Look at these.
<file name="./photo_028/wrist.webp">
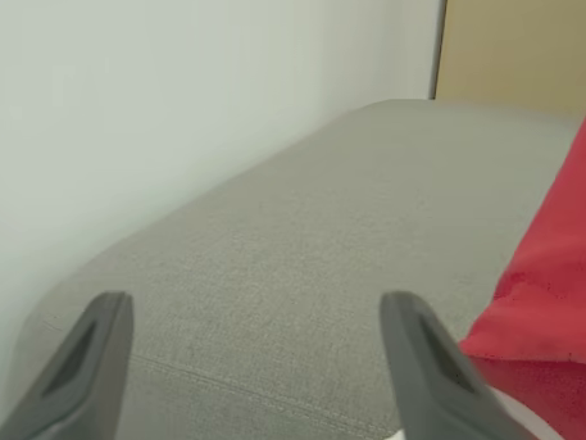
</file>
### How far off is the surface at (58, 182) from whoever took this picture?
62.7cm

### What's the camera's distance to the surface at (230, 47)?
83.9cm

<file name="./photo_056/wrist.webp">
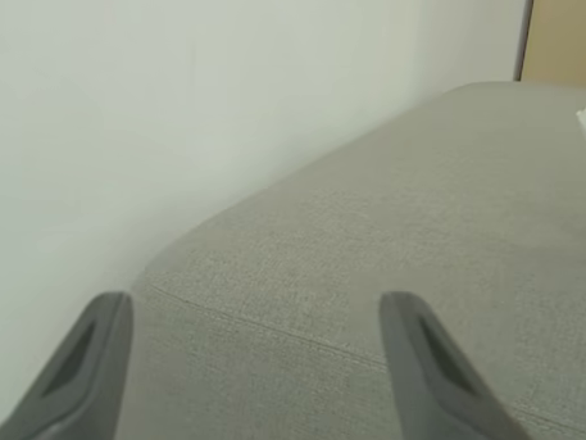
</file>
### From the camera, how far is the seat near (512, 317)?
43.2cm

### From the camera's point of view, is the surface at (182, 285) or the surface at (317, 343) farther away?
the surface at (182, 285)

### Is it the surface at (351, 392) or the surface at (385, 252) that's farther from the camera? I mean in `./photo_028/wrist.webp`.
the surface at (385, 252)

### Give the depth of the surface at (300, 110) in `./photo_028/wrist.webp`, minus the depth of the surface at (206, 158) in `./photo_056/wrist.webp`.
40.0cm

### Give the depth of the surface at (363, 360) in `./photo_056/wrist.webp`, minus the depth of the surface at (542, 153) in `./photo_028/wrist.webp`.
-42.6cm

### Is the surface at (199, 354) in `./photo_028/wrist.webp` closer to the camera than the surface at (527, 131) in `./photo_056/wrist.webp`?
yep

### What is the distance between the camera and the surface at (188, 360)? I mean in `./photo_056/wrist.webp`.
49.1cm

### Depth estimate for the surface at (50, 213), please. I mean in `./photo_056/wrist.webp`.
53.1cm

